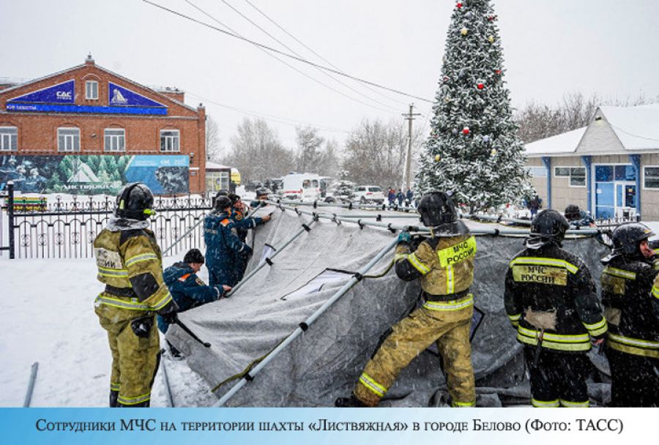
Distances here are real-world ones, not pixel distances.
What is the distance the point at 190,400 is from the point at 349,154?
42.8m

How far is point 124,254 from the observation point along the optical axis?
3604mm

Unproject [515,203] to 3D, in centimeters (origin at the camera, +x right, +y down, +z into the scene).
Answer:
(554, -58, 1465)

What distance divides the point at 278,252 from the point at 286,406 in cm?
229

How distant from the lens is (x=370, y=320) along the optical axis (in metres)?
3.98

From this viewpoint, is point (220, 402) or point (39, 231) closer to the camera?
point (220, 402)

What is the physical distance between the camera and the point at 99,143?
104ft

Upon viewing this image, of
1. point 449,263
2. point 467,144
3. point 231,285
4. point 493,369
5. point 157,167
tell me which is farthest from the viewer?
point 157,167

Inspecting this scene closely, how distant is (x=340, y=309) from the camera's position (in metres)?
3.92

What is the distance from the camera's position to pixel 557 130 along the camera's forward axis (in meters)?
33.4

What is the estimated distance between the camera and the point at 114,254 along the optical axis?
3629 millimetres

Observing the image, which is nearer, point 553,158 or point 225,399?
point 225,399

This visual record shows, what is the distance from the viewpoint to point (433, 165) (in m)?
14.6

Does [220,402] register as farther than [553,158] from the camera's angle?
No

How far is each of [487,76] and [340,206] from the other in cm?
879

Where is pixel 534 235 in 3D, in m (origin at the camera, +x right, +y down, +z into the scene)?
(1.49, 0.09, 3.56)

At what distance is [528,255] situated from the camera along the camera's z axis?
11.8 ft

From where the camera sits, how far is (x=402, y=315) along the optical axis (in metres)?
4.06

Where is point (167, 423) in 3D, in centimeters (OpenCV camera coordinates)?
(-122, 152, 372)

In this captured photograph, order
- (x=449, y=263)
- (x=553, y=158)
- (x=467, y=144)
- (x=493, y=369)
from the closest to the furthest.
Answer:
(x=449, y=263)
(x=493, y=369)
(x=467, y=144)
(x=553, y=158)

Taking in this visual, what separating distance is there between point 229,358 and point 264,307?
2.04 feet

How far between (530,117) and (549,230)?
3589cm

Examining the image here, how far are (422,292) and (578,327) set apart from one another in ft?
3.67
